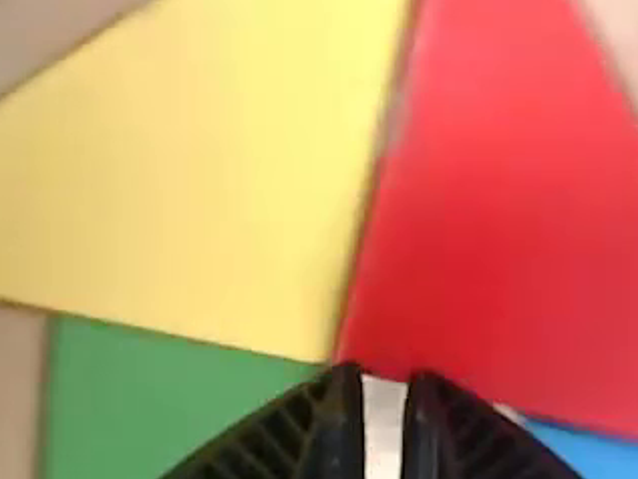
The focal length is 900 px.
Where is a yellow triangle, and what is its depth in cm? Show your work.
Position in the image: (168, 182)
Opposite edges: (113, 26), (329, 351)
Span in pixels = √((329 − 113)² + (351 − 26)²) = 390 px
Physical span ≈ 4.8 cm
Distance = focal length × physical span / span in pixels = 900 × 4.8 / 390 = 11.1 cm
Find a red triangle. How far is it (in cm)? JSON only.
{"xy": [536, 268], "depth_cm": 11.6}
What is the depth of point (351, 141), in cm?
10.8
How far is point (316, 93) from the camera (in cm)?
10.5
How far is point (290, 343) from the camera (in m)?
0.119
